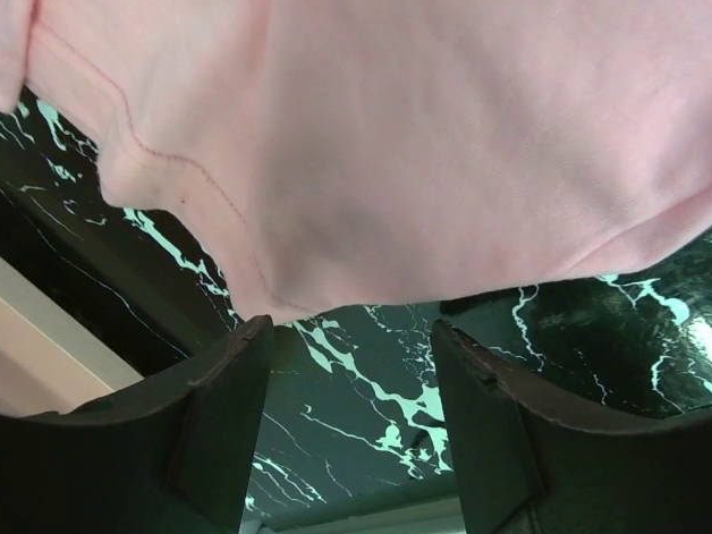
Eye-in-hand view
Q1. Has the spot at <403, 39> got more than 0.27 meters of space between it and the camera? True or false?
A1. false

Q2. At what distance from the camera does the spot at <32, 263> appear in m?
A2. 0.235

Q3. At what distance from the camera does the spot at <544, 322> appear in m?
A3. 0.142

